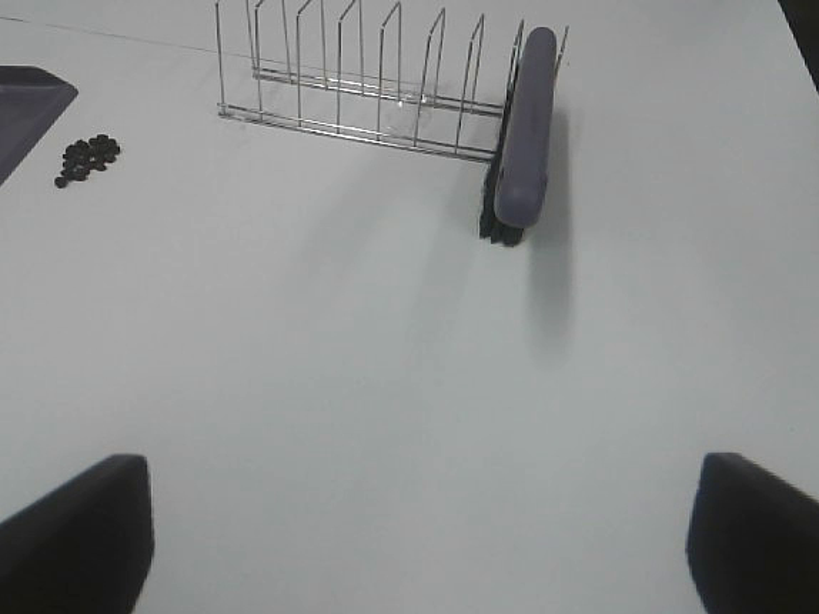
Operator: Relative to the hand, does the brush handle fall on the left or right?
Robot: right
Operator: 20 cm forward along the gripper axis — would that still leave it short of the brush handle?
Robot: yes
